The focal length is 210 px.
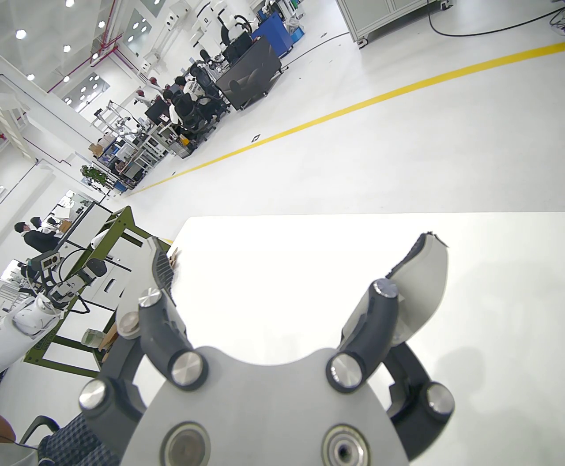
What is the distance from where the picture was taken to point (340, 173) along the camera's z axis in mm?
1254

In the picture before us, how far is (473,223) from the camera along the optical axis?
26.0 cm

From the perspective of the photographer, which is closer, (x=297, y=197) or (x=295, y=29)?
(x=297, y=197)

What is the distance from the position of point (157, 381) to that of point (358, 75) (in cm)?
220.9

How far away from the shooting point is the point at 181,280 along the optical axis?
614mm

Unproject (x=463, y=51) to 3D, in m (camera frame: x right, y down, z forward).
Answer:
(1.182, -1.091, 1.251)

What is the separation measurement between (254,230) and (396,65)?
5.945 ft

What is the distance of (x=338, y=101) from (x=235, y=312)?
5.745 ft

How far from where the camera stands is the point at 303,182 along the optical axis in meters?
1.381

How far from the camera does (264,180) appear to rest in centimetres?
161.7

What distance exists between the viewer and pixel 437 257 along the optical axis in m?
0.073

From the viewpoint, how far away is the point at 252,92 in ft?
8.012

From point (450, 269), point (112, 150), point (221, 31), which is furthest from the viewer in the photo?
point (112, 150)

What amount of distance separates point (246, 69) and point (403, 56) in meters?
1.590

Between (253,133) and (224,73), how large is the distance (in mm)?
859

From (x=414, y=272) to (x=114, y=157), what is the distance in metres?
4.603

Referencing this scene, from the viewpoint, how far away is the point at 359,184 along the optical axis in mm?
1141

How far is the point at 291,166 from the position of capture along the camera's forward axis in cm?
153.2

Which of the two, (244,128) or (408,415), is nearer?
(408,415)

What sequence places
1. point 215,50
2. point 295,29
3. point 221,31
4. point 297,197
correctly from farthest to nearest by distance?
point 295,29 → point 215,50 → point 221,31 → point 297,197

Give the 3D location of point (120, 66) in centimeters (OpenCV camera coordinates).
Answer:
(-368.8, -345.4, 441.5)

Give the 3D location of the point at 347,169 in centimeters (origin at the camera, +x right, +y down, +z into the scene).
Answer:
(38.3, -29.4, 124.5)

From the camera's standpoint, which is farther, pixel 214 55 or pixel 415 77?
pixel 214 55
